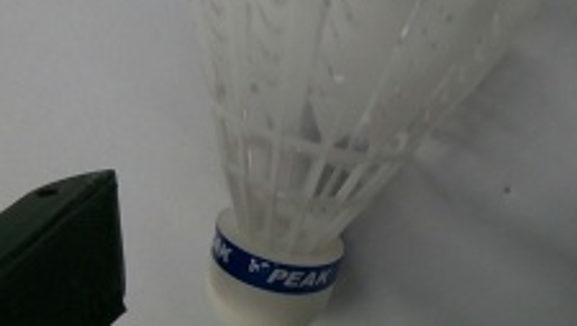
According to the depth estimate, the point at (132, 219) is 0.14 m from the camera.
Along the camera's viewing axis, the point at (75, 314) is 0.08 m out.
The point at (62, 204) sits 0.08 m from the camera.
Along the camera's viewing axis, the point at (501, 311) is 0.11 m out.
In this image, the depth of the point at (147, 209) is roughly 0.14 m.
